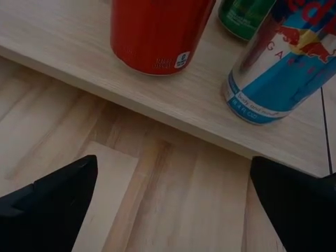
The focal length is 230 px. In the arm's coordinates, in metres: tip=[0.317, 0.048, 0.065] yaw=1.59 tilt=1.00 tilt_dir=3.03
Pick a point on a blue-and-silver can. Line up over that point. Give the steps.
Blue-and-silver can: pixel (281, 66)
Where the gripper would land: (152, 210)
Gap right in the picture ≈ 0.055 m
Gap up in the picture ≈ 0.054 m
Picture right, in the arm's axes = (cos(yaw), sin(yaw)) = (cos(1.59), sin(1.59)) = (-0.019, 1.000)
Picture up, in the arm's axes = (-sin(yaw), cos(yaw)) = (-1.000, -0.019)
Move = gap right × picture right + gap up × picture up = 0.055 × (-0.019, 1.000) + 0.054 × (-1.000, -0.019) = (-0.055, 0.054) m
Goal = tip + move = (0.317, 0.048) + (-0.055, 0.054) = (0.262, 0.102) m
Distance to move = √((-0.055)² + 0.054²) = 0.077 m
Already lined up (within 0.02 m)? 0.077 ≥ 0.02, so no
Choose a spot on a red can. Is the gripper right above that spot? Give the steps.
Red can: pixel (158, 35)
Where the gripper would land: (152, 210)
Gap right in the picture ≈ -0.013 m (measured parallel to the ground, though from here the point appears right of the landing spot)
Gap up in the picture ≈ 0.075 m
Picture right, in the arm's axes = (cos(yaw), sin(yaw)) = (cos(1.59), sin(1.59)) = (-0.019, 1.000)
Picture up, in the arm's axes = (-sin(yaw), cos(yaw)) = (-1.000, -0.019)
Move = gap right × picture right + gap up × picture up = -0.013 × (-0.019, 1.000) + 0.075 × (-1.000, -0.019) = (-0.075, -0.014) m
Goal = tip + move = (0.317, 0.048) + (-0.075, -0.014) = (0.242, 0.034) m
Distance to move = √((-0.075)² + (-0.014)²) = 0.076 m
Lined up (within 0.02 m)? 0.076 ≥ 0.02, so no
